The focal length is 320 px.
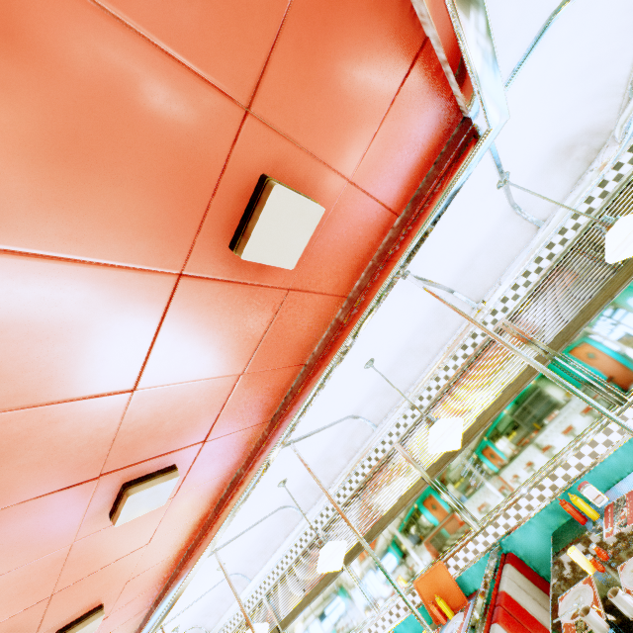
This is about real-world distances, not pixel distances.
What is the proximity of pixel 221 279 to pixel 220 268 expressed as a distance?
0.21 feet

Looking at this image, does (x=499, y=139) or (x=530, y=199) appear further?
(x=530, y=199)

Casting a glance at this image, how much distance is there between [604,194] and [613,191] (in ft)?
0.20

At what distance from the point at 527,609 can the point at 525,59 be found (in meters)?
4.15

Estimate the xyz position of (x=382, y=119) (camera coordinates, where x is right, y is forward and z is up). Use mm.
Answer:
(312, 1500, 935)

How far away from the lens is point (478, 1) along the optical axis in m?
1.17

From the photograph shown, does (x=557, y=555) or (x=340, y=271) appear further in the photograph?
(x=557, y=555)

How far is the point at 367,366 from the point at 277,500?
2.64 metres

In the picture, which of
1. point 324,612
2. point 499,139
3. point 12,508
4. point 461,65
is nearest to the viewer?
point 461,65

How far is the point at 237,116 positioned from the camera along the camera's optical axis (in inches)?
42.2

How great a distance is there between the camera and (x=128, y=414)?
1629 millimetres

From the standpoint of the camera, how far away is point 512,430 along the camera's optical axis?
3.39m

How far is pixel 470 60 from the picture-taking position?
1.34m

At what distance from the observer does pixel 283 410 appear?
2744 mm

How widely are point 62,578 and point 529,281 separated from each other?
4.67m

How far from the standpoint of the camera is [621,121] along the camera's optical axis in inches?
99.2

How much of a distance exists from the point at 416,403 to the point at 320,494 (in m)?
2.10

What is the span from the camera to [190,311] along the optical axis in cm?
146

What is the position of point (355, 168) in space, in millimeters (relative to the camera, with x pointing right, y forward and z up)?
(194, 1575, 736)

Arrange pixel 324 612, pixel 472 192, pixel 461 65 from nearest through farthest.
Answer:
pixel 461 65 → pixel 472 192 → pixel 324 612

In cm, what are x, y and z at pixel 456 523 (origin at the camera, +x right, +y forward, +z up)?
(164, 371, -243)

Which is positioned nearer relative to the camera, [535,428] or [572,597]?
[572,597]

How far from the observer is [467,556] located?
3.60m
